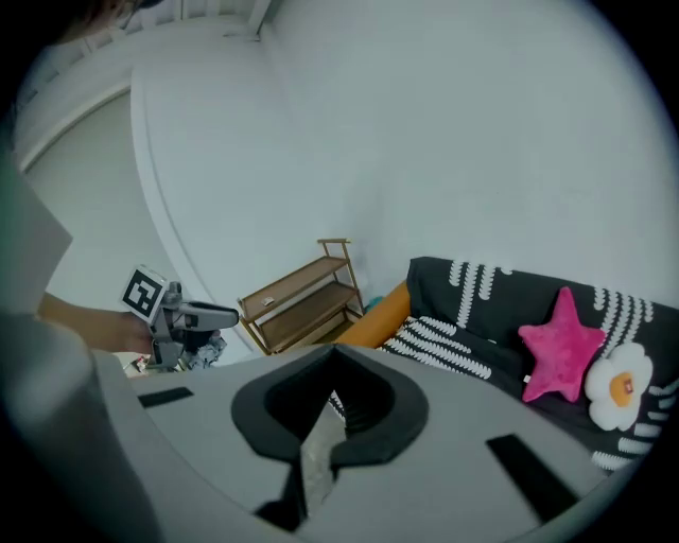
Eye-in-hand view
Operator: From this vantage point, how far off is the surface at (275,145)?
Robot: around 89.0 centimetres
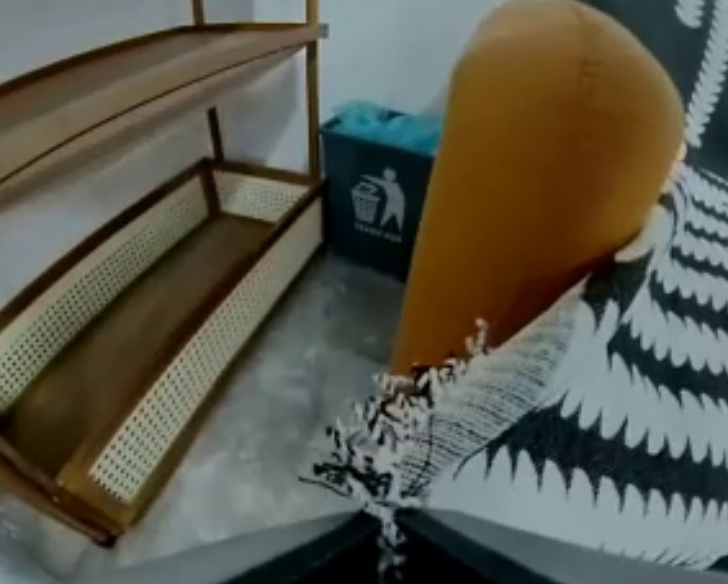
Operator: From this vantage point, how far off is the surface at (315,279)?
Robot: around 78.6 centimetres
